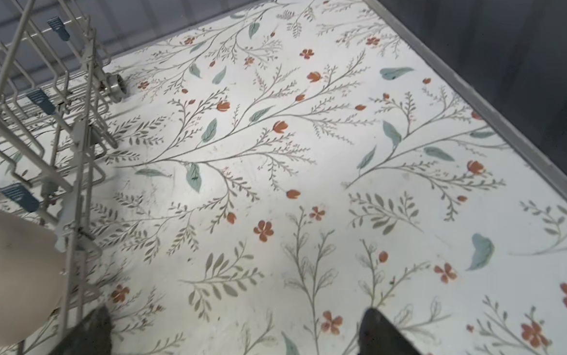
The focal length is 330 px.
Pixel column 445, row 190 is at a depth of 279 millimetres.
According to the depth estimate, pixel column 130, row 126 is 362 millimetres from the camera.
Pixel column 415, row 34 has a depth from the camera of 436 millimetres.
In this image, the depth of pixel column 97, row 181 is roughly 321 millimetres.
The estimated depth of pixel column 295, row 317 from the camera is 243 millimetres.
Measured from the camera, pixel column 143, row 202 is 305 millimetres away.
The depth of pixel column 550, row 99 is 298 millimetres.
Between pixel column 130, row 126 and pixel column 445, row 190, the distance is 324 millimetres.
